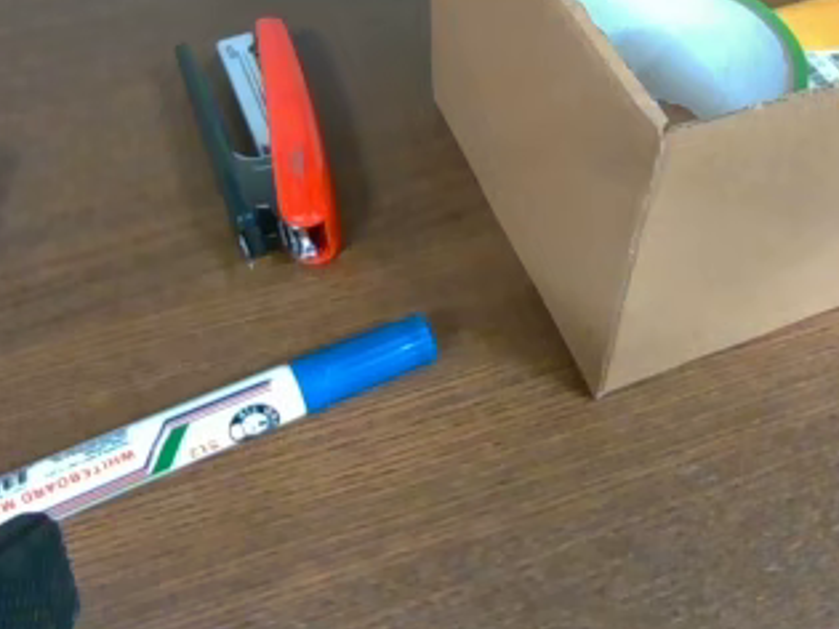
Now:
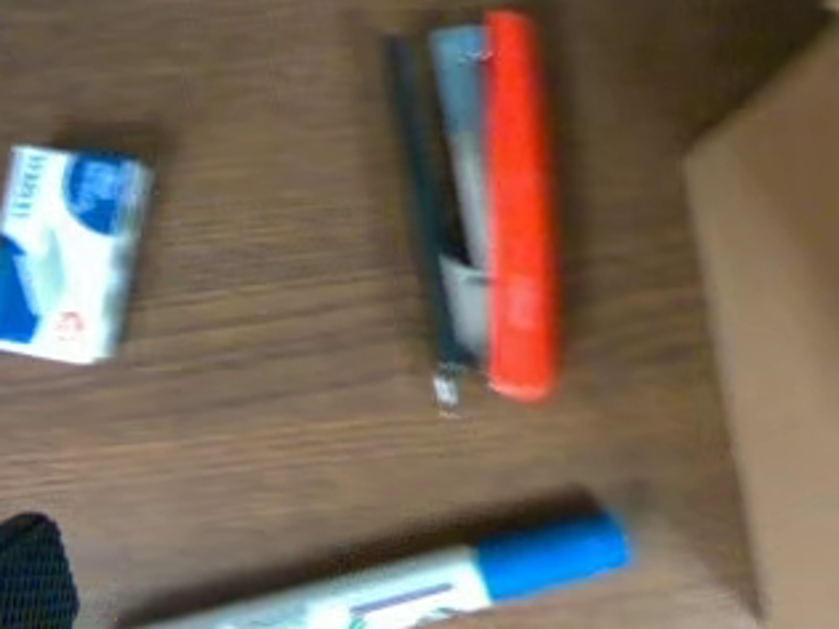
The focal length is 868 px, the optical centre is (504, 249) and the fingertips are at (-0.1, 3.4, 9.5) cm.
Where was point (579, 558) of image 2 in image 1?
[390, 351]
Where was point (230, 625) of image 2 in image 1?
[47, 461]
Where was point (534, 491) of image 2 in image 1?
[343, 332]
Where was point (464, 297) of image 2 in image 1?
[252, 176]
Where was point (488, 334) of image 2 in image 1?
[274, 189]
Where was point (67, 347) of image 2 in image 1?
out of view
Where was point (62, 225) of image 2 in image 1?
out of view
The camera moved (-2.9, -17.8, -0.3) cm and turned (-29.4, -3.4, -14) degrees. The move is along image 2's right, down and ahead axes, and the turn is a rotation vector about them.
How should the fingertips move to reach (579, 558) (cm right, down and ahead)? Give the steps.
Same point in image 1: (390, 351)
Lens distortion: small
Without the rotation = (390, 351) rotated by (29.4, 3.4, 14) degrees = (471, -136)
Disparity in y = -136 - 558 = -694 px
Pixels from centre = -136 - 249 = -385 px
Depth = (focal length * move down - pixels from centre * move ahead) / disparity = (868 * (-17.8) - (-385) * (-0.3)) / (-694) = (-15450.4 - 115.5) / (-694) = -15565.9 / (-694) = 22.4 cm
Right of the camera = (x - centre x) * depth / focal length = (579 - 504) * 22.4 / 868 = 1.9 cm
Down from the camera = (y - centre y) * depth / focal length = (558 - 249) * 22.4 / 868 = 8.0 cm
Offset = (right, down, depth) - fingertips = (1.9, 8.0, 22.4) - (-0.1, 3.4, 9.5) = (2.0, 4.6, 12.9) cm
Is that point where the fingertips would close? no
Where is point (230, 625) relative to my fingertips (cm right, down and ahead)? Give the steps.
Same point in image 1: (47, 461)
Lens distortion: small
Without the rotation = (47, 461) rotated by (29.4, 3.4, 14) degrees = (112, -104)
Disparity in y = -104 - 625 = -729 px
Pixels from centre = -104 - 249 = -353 px
Depth = (focal length * move down - pixels from centre * move ahead) / disparity = (868 * (-17.8) - (-353) * (-0.3)) / (-729) = (-15450.4 - 105.9) / (-729) = -15556.3 / (-729) = 21.3 cm
Right of the camera = (x - centre x) * depth / focal length = (230 - 504) * 21.3 / 868 = -6.7 cm
Down from the camera = (y - centre y) * depth / focal length = (625 - 249) * 21.3 / 868 = 9.2 cm
Offset = (right, down, depth) - fingertips = (-6.7, 9.2, 21.3) - (-0.1, 3.4, 9.5) = (-6.6, 5.8, 11.8) cm
Is that point where the fingertips would close? no
